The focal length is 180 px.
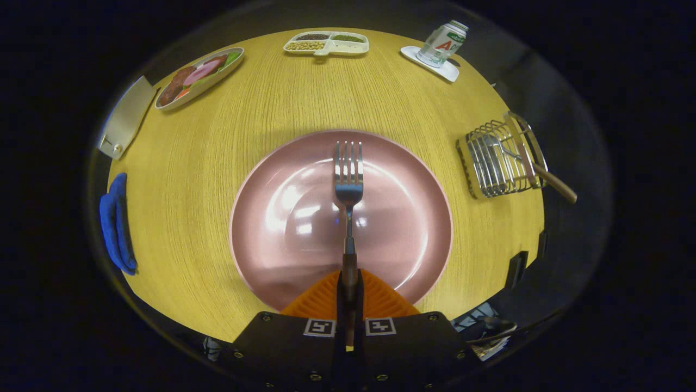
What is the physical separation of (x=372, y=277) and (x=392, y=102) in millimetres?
246

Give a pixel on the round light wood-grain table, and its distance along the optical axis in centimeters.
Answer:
(206,163), 15.5 centimeters

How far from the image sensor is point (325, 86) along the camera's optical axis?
19.5cm

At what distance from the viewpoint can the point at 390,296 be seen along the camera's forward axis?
0.317ft

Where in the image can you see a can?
(445, 43)

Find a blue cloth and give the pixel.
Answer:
(115, 223)

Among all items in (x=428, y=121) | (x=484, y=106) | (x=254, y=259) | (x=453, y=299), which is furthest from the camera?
(x=484, y=106)

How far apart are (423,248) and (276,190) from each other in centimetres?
16.4

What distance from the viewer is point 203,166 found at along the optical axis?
0.15 meters

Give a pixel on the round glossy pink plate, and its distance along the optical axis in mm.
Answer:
[272,218], 154 mm

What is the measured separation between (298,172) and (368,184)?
7.0 centimetres

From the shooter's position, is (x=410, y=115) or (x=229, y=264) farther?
(x=410, y=115)

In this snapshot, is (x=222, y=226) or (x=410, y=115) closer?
(x=222, y=226)

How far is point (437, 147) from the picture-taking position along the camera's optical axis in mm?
209

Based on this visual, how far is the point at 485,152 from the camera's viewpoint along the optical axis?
0.583 feet

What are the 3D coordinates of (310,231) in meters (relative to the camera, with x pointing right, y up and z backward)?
(-0.039, -0.030, -0.160)

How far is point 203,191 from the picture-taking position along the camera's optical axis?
15.0 cm

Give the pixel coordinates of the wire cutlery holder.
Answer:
[497,160]

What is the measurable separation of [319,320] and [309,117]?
21.8 centimetres

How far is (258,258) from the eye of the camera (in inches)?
5.59

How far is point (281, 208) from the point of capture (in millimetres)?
157

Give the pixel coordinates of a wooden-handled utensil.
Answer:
(544, 174)

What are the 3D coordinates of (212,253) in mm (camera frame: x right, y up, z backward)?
(-153, -64, -143)
